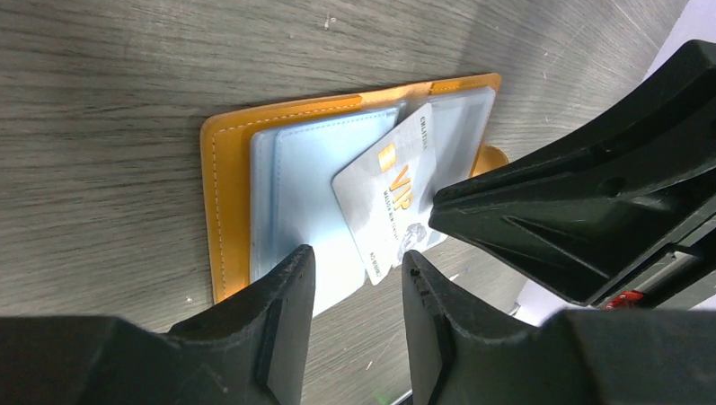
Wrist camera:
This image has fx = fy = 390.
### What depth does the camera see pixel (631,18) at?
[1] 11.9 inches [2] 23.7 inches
1

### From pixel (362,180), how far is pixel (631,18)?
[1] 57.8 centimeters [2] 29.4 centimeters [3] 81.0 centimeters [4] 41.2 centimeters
2

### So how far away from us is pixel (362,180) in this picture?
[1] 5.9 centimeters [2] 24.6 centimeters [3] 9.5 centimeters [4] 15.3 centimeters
4

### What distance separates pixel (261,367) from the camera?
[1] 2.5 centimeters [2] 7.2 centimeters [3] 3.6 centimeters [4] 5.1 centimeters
2

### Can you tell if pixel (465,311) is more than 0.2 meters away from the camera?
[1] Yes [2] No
2

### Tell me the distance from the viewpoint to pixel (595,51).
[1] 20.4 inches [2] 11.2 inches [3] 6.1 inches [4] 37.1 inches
2

